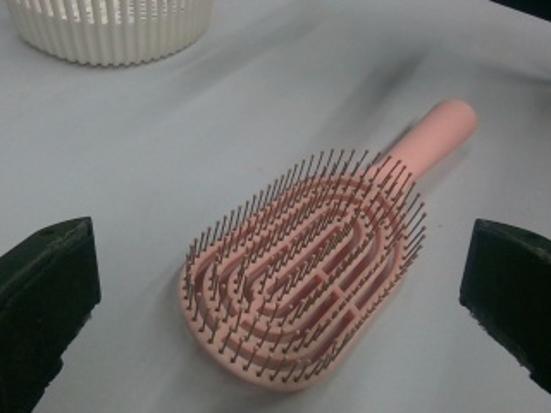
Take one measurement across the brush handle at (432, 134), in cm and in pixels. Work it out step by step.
Physical size ≈ 2.6 cm
Edges: (420, 122), (450, 152)
Size in pixels = sqrt((450 - 420)^2 + (152 - 122)^2) = 42 px
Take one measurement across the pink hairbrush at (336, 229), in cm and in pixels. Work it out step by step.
Physical size ≈ 8.0 cm
Edges: (273, 184), (402, 276)
Size in pixels = sqrt((402 - 273)^2 + (276 - 184)^2) = 158 px
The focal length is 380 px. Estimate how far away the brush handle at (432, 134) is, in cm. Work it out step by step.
Depth = focal length * physical size / size in pixels = 380 * 2.6 / 42 = 23.5 cm
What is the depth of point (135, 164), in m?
0.202
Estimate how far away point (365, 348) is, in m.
0.156
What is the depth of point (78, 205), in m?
0.180
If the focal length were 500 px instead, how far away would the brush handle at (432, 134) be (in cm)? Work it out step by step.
Depth = focal length * physical size / size in pixels = 500 * 2.6 / 42 = 31.0 cm
